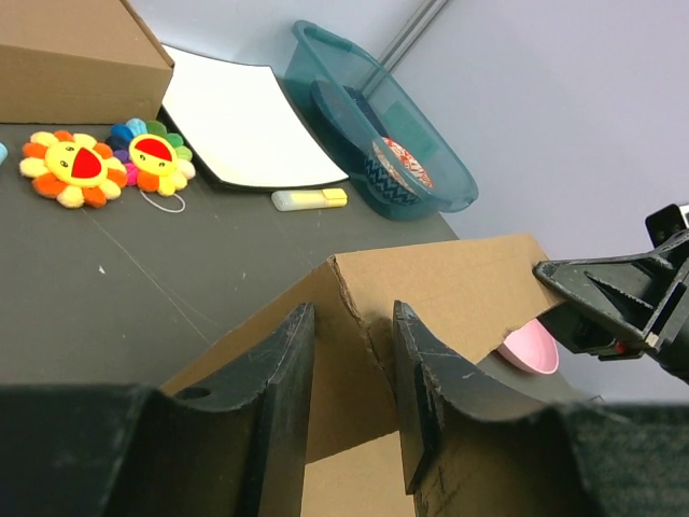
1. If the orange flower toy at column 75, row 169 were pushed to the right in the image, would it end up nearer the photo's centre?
yes
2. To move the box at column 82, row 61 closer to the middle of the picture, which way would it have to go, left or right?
right
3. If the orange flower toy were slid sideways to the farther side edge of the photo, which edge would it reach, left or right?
right
